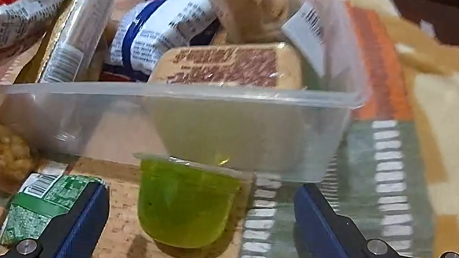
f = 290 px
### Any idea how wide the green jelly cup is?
My estimate is 1.7 inches.

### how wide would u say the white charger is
This photo doesn't show any white charger.

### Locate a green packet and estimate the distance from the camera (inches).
(44,203), 5.5 inches

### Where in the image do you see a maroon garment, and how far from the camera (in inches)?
No maroon garment in view, so I can't say.

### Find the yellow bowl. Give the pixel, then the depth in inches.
I don't see the yellow bowl anywhere in the frame.

